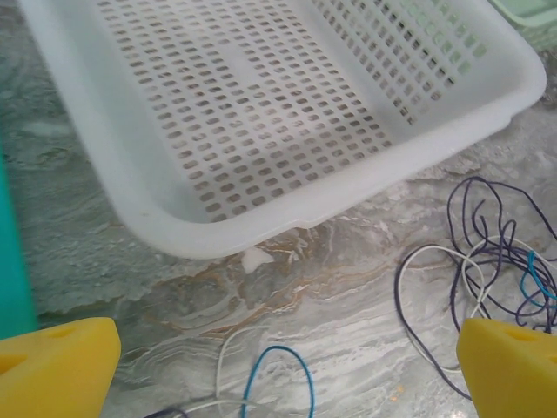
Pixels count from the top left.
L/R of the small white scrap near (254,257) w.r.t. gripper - Left.
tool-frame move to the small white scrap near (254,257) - 2.2 cm to the left / 6.1 cm down / 13.2 cm forward.
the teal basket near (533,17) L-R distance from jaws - 20.1 cm to the right.
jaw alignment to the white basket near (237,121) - 4.0 cm to the left / 1.7 cm up.
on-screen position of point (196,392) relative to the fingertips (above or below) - Below.
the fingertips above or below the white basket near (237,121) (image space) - Below.
